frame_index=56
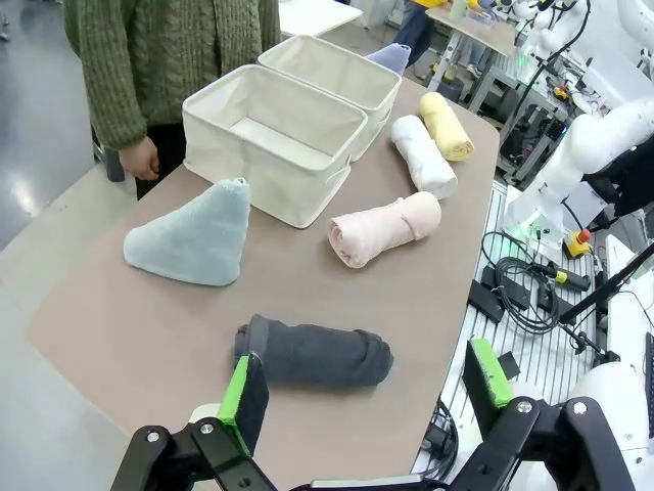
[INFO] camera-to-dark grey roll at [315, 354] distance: 44.6 cm.
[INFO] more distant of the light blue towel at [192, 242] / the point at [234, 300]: The point at [234, 300].
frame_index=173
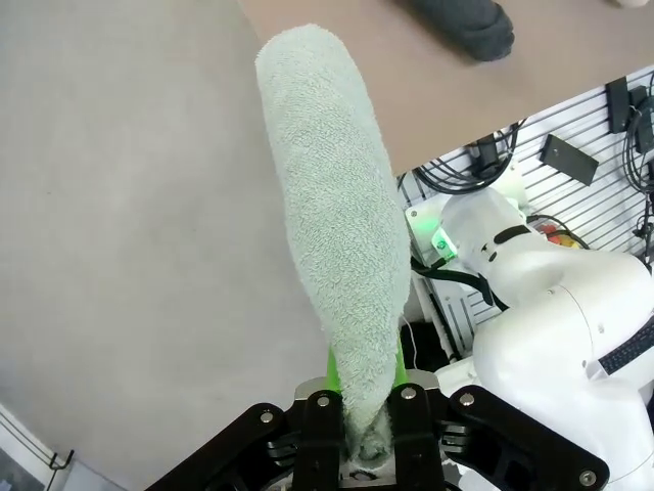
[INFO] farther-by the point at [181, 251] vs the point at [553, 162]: 89.8 cm.
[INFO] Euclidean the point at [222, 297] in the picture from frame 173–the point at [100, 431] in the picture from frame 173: 175.9 cm.
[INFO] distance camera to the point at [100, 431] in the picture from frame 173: 218.2 cm.
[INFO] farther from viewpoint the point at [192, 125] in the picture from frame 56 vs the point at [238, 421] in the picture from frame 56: The point at [192, 125] in the picture from frame 56.
